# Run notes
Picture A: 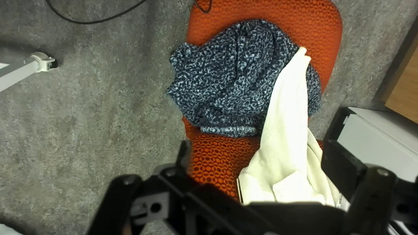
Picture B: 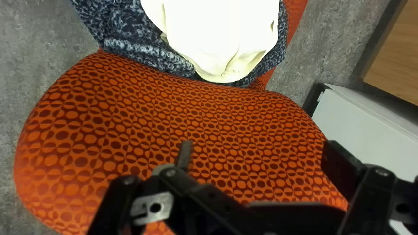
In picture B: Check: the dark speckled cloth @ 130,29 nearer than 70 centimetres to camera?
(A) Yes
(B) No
(A) Yes
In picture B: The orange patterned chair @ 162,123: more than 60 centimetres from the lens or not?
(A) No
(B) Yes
(A) No
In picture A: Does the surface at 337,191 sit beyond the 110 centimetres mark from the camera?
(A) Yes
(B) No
(B) No
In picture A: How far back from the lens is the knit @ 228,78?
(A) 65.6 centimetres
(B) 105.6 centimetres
(A) 65.6 centimetres
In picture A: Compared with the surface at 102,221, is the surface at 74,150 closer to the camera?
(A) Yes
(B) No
(B) No
